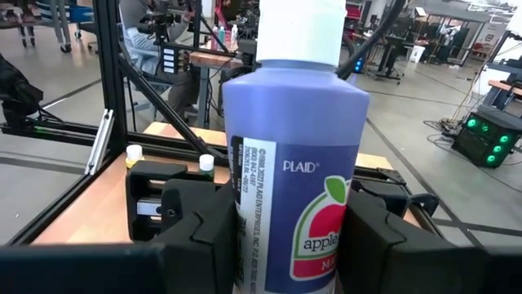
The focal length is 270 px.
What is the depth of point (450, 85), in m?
5.567
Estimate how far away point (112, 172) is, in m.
0.585
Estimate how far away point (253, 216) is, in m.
0.079
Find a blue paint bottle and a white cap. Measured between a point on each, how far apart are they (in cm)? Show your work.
Blue paint bottle: at (296, 109), depth ≈ 6.9 cm
White cap: at (302, 24), depth ≈ 7.4 cm
Difference in the image plane ≈ 2.5 cm
Depth difference = 7.4 - 6.9 = 0.5 cm
Total distance = √(difference in the image plane² + depth difference²) = √(2.5² + 0.5²) = 2.5 cm
